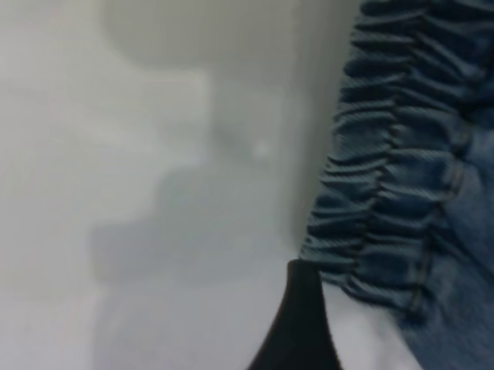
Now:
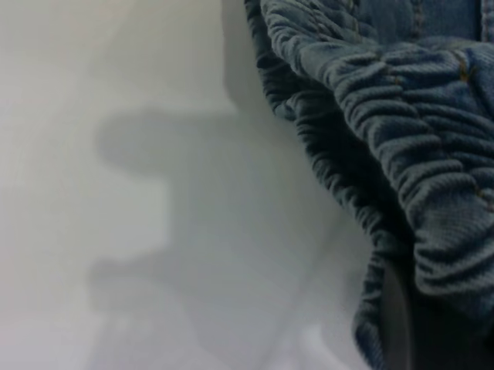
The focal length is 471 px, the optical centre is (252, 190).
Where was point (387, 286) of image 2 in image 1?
on the gripper
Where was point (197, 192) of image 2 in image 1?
out of view
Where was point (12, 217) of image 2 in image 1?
out of view
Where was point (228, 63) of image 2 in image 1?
out of view
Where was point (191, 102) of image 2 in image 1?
out of view
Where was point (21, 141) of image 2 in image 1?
out of view
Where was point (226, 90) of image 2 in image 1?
out of view
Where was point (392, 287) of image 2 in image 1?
on the gripper
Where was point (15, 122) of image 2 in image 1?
out of view
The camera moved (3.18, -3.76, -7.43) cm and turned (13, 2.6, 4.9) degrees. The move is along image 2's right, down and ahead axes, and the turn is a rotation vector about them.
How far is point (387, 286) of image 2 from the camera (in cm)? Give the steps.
Match in image 1: it moves with the camera, so can't triangulate
Depth ≈ 11.4 cm
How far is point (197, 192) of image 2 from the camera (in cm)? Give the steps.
Match in image 1: out of view, so can't triangulate
Depth ≈ 23.3 cm
